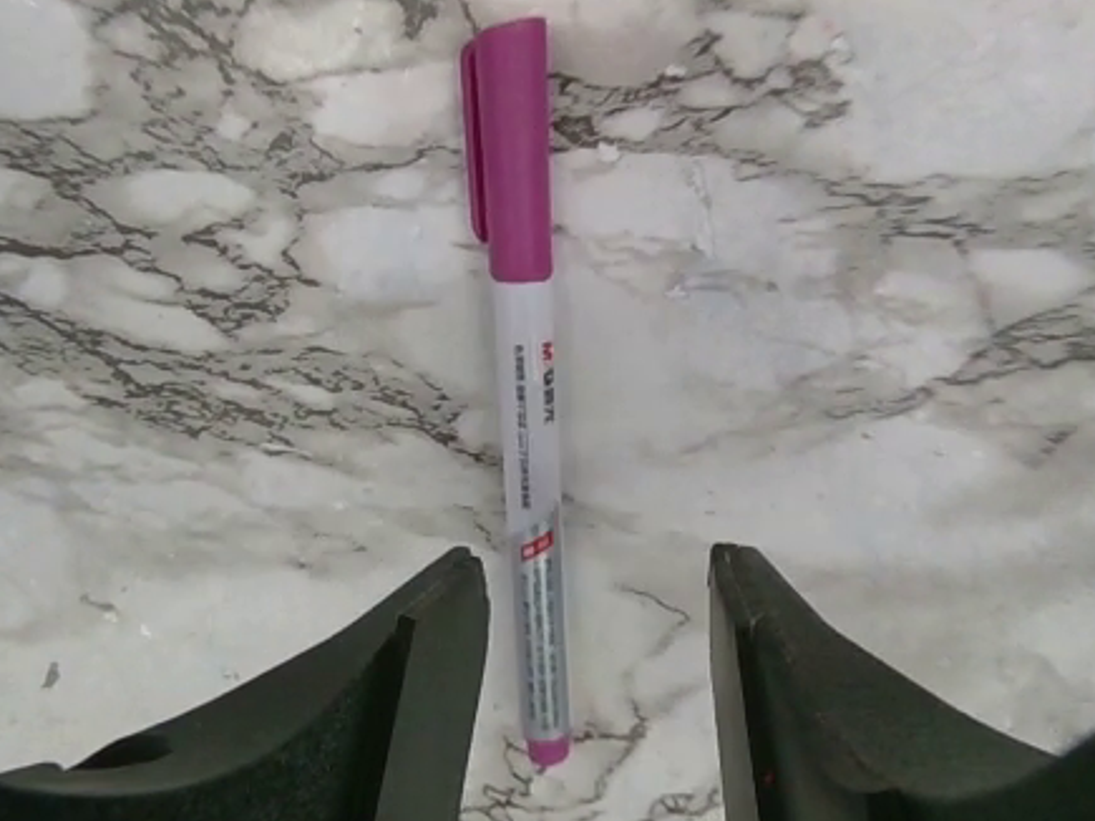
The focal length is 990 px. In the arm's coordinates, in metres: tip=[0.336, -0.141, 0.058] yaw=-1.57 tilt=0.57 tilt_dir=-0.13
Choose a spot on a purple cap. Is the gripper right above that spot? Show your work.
Purple cap: at (502, 64)
Spot straight below the gripper: (585, 470)
Error right in the image ≈ -0.012 m
Error up in the image ≈ 0.073 m
Image right, in the arm's axes = (cos(yaw), sin(yaw)) = (cos(-1.57), sin(-1.57)) = (0.001, -1.000)
Image up, in the arm's axes = (-sin(yaw), cos(yaw)) = (1.000, 0.001)
Move = error right × image right + error up × image up = -0.012 × (0.001, -1.000) + 0.073 × (1.000, 0.001) = (0.073, 0.012) m
New position = tip + move = (0.336, -0.141) + (0.073, 0.012) = (0.409, -0.129) m
Distance to move = √(0.073² + 0.012²) = 0.074 m
Lined up (within 0.02 m)? 0.074 ≥ 0.02, so no
